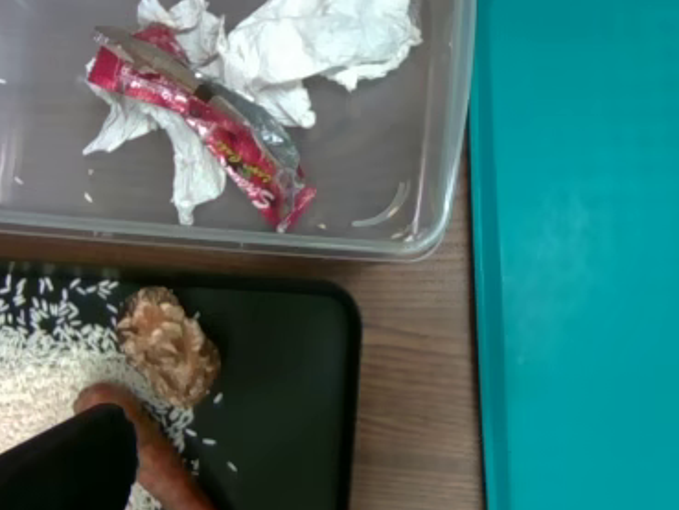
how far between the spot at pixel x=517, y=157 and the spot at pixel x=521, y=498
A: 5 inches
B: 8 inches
B
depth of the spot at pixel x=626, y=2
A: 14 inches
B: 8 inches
A
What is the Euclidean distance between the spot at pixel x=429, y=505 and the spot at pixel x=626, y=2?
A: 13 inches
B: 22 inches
A
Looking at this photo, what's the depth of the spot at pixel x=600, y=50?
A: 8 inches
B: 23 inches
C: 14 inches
C
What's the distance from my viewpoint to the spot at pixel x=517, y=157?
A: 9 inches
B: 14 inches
B
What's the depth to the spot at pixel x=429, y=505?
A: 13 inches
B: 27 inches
A
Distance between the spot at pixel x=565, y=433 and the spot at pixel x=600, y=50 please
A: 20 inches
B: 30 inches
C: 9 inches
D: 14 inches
C
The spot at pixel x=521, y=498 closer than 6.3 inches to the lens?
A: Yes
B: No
B
